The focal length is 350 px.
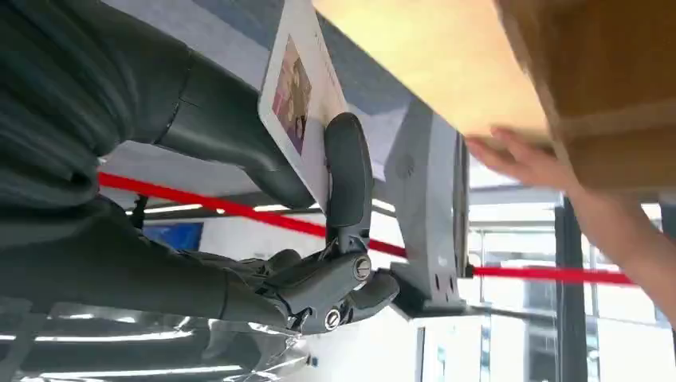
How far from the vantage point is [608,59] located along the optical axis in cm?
12.1

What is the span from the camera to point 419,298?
1.121 m

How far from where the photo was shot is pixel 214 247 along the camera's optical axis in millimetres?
4551

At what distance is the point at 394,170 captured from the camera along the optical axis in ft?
4.551

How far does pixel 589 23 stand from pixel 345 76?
1743mm

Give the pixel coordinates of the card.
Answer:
(300, 99)

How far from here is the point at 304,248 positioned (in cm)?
366.4

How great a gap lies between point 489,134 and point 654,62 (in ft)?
1.042

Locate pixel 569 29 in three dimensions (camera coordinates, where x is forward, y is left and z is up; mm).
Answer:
(132, -89, 64)

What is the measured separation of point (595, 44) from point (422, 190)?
3.800 ft

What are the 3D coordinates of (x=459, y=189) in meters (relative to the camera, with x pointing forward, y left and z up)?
(1.588, -0.558, 0.017)

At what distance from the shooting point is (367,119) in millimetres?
2262

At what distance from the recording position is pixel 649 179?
125 mm

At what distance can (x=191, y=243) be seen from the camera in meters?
4.787
